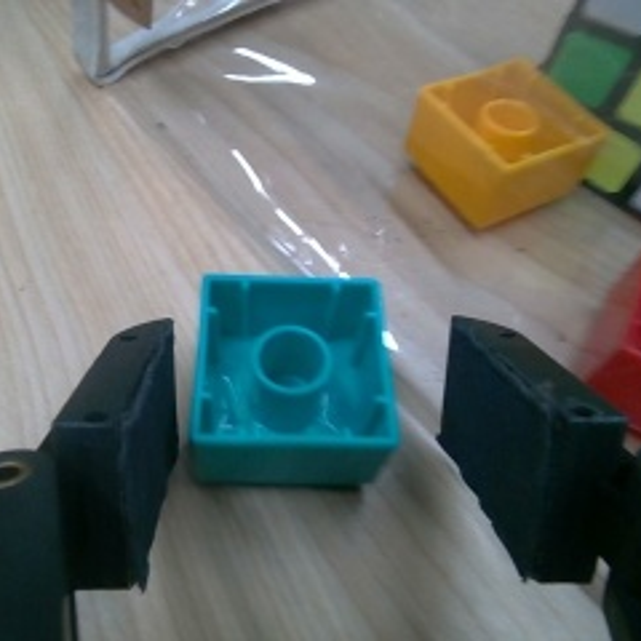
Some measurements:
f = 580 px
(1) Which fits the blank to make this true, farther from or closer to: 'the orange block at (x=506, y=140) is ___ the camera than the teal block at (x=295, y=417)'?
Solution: farther from
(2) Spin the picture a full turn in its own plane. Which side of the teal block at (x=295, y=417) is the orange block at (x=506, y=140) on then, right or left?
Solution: right
